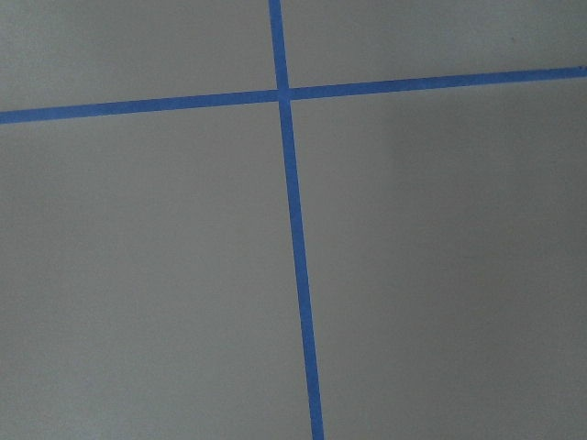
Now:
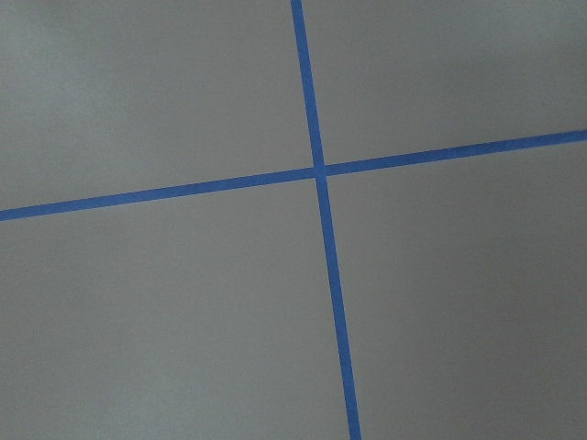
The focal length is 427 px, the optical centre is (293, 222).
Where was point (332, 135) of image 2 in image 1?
[298, 56]
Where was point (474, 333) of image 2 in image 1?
[434, 269]
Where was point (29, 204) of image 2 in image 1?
out of view
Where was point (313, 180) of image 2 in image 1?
[276, 103]
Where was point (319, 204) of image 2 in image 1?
[281, 130]
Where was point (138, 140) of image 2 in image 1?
[80, 47]
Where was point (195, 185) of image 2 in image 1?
[145, 102]
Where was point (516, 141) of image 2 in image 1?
[484, 76]
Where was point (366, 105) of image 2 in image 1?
[335, 27]
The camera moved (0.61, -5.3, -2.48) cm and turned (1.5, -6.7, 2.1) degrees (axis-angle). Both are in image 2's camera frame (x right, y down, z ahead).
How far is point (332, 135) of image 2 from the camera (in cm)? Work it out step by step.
In image 1: (298, 56)
Lens distortion: small
Corrected for the turn = (298, 56) rotated by (-1.5, 6.7, -2.1) degrees = (342, 67)
Disparity in y = 67 - 135 = -68 px
Pixels from centre = 67 - 222 = -155 px
Depth = (focal length × move down - pixels from centre × move ahead) / disparity = (427 × (-5.3) - (-155) × (-2.48)) / (-68) = (-2263.1 - 384.4) / (-68) = -2647.5 / (-68) = 38.9 cm
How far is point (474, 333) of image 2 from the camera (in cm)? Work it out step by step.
In image 1: (434, 269)
Lens distortion: small
Corrected for the turn = (434, 269) rotated by (-1.5, 6.7, -2.1) degrees = (494, 276)
Disparity in y = 276 - 333 = -57 px
Pixels from centre = 276 - 222 = 54 px
Depth = (focal length × move down - pixels from centre × move ahead) / disparity = (427 × (-5.3) - 54 × (-2.48)) / (-57) = (-2263.1 - (-133.92)) / (-57) = -2129.18 / (-57) = 37.4 cm
